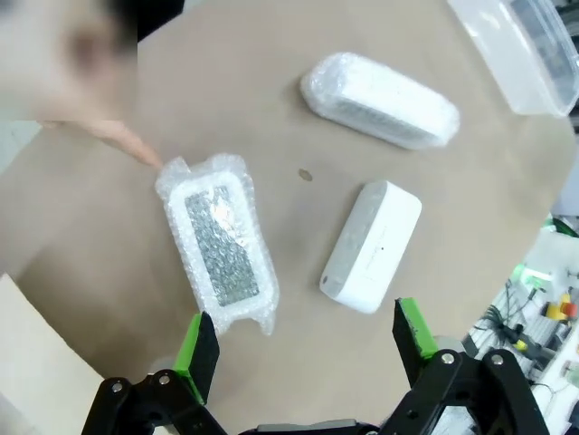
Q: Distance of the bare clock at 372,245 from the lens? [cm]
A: I'd estimate 31.5cm.
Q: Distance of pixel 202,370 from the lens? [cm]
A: I'd estimate 11.4cm.
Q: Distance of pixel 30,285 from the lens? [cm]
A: I'd estimate 29.2cm.
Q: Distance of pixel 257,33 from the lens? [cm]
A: I'd estimate 34.0cm.
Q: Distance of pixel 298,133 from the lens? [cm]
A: I'd estimate 36.1cm.
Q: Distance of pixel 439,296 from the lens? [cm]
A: I'd estimate 42.5cm.
